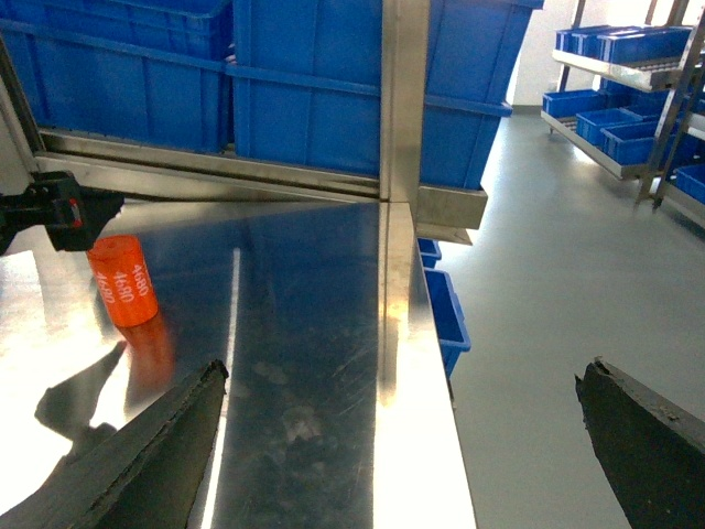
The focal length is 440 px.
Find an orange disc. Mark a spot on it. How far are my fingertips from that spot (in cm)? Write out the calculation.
Where the fingertips would meet: at (399, 374), depth ≈ 10.1 cm
Orange disc: at (116, 258), depth ≈ 41.0 cm
Ahead = object depth − fingertip depth = 41.0 − 10.1 = 30.9 cm
Right of the fingertips ≈ -23.6 cm
Down from the fingertips ≈ -3.8 cm
Total distance = √(ahead² + right² + down²) = √(30.9² + (-23.6)² + (-3.8)²) = 39.1 cm
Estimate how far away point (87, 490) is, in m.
0.066
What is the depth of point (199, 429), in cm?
9.1
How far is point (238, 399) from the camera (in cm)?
36.7
